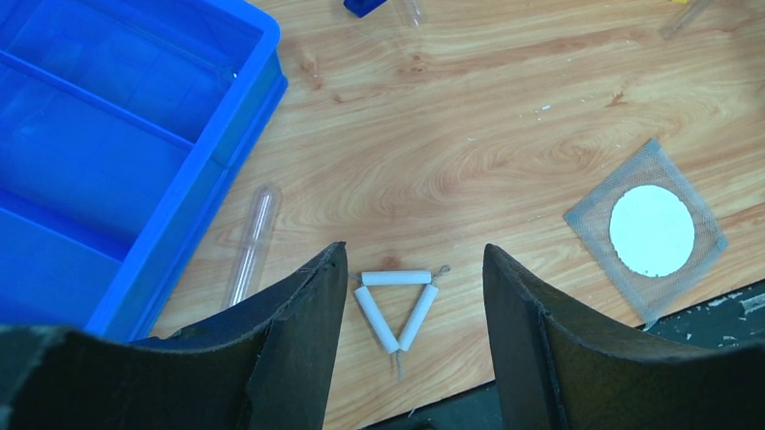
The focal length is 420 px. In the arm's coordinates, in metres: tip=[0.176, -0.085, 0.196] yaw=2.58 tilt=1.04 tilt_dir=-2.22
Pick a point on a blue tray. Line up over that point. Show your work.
Blue tray: at (143, 81)
Going straight down, the gripper lands at: (377, 257)
Gap right in the image ≈ -0.185 m
Gap up in the image ≈ 0.132 m
Image right, in the arm's axes = (cos(yaw), sin(yaw)) = (cos(2.58), sin(2.58)) = (-0.846, 0.533)
Image up, in the arm's axes = (-sin(yaw), cos(yaw)) = (-0.533, -0.846)
Move = gap right * image right + gap up * image up = -0.185 * (-0.846, 0.533) + 0.132 * (-0.533, -0.846) = (0.086, -0.210) m
New position = tip + move = (0.176, -0.085) + (0.086, -0.210) = (0.262, -0.295) m
Length of the move = sqrt(0.086^2 + (-0.210)^2) = 0.227 m
Lined up to begin with (within 0.02 m)? 0.227 >= 0.02, so no
